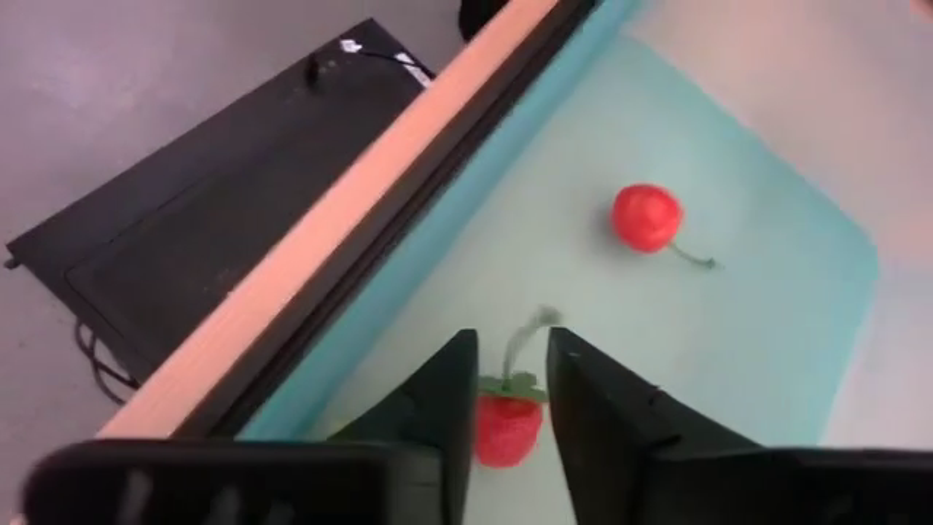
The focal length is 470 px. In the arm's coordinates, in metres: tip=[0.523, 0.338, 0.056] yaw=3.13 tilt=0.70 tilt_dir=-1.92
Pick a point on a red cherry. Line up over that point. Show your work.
Red cherry: at (646, 216)
Where the gripper would land: (463, 369)
Error right in the image ≈ 0.063 m
Error up in the image ≈ 0.054 m
Image right, in the arm's axes = (cos(yaw), sin(yaw)) = (cos(3.13), sin(3.13)) = (-1.000, 0.012)
Image up, in the arm's axes = (-sin(yaw), cos(yaw)) = (-0.012, -1.000)
Move = error right × image right + error up × image up = 0.063 × (-1.000, 0.012) + 0.054 × (-0.012, -1.000) = (-0.064, -0.053) m
New position = tip + move = (0.523, 0.338) + (-0.064, -0.053) = (0.459, 0.285) m
Distance to move = √((-0.064)² + (-0.053)²) = 0.083 m
Lined up before moving (within 0.02 m)? 0.083 ≥ 0.02, so no
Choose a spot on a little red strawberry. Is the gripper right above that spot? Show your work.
Little red strawberry: at (502, 428)
Where the gripper would land: (463, 369)
Error right in the image ≈ 0.009 m
Error up in the image ≈ -0.018 m
Image right, in the arm's axes = (cos(yaw), sin(yaw)) = (cos(3.13), sin(3.13)) = (-1.000, 0.012)
Image up, in the arm's axes = (-sin(yaw), cos(yaw)) = (-0.012, -1.000)
Move = error right × image right + error up × image up = 0.009 × (-1.000, 0.012) + (-0.018) × (-0.012, -1.000) = (-0.009, 0.018) m
New position = tip + move = (0.523, 0.338) + (-0.009, 0.018) = (0.514, 0.356) m
Distance to move = √((-0.009)² + 0.018²) = 0.02012 m
Lined up (within 0.02 m)? 0.02012 ≥ 0.02, so no
